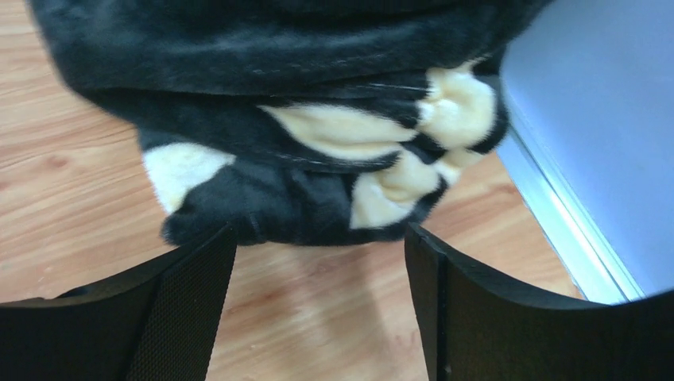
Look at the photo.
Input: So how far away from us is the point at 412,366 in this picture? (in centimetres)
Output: 18.5 centimetres from the camera.
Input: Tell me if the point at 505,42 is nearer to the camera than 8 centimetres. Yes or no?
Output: no
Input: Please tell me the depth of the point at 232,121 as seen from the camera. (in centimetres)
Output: The camera is 17.9 centimetres from the point at 232,121.
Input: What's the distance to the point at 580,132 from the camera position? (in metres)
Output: Around 0.273 metres.
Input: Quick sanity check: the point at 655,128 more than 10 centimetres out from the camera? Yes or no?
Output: yes
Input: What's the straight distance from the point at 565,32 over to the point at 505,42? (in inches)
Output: Estimated: 5.3 inches.
